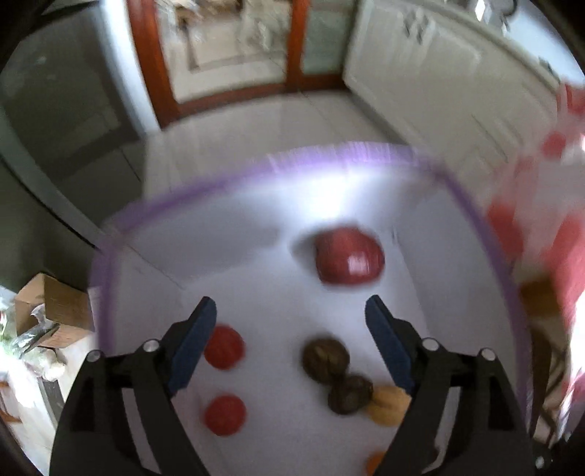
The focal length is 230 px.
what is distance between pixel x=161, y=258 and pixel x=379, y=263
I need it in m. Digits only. 0.172
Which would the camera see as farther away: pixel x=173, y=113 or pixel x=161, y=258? pixel x=173, y=113
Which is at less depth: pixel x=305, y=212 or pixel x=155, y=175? pixel x=305, y=212
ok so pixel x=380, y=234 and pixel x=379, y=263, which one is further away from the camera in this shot pixel x=380, y=234
